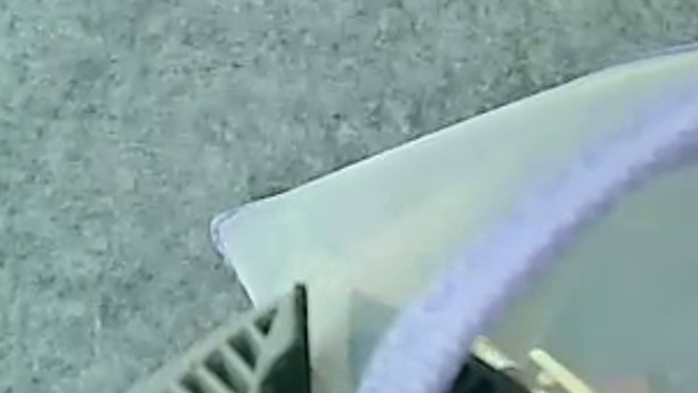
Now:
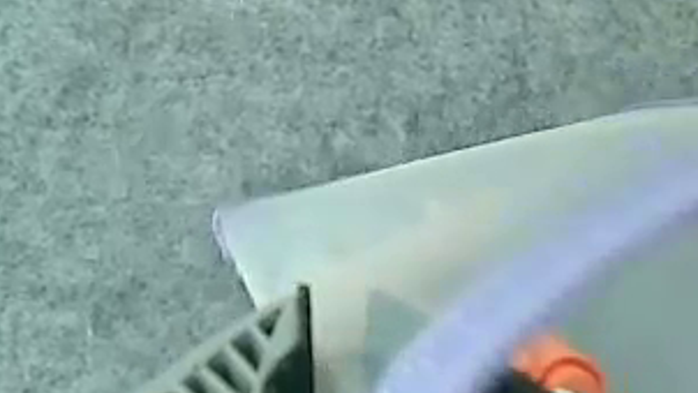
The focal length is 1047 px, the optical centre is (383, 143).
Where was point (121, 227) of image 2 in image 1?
[128, 219]
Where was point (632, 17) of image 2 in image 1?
[633, 10]
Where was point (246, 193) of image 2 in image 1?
[251, 186]
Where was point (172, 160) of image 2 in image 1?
[178, 152]
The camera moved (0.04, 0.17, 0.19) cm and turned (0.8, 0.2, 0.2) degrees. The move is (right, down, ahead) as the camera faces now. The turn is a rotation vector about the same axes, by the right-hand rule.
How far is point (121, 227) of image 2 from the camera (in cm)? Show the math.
Match in image 1: (128, 219)
Lens distortion: small
With the camera's turn undone = (128, 219) rotated by (-0.8, -0.2, -0.2) degrees = (124, 235)
Parallax in y = 235 - 227 = 8 px, too small to triangulate
Depth ≈ 23.7 cm
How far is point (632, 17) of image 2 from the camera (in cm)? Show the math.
Match in image 1: (633, 10)
Lens distortion: small
With the camera's turn undone = (633, 10) rotated by (-0.8, -0.2, -0.2) degrees = (628, 24)
Parallax in y = 24 - 17 = 7 px, too small to triangulate
Depth ≈ 28.3 cm
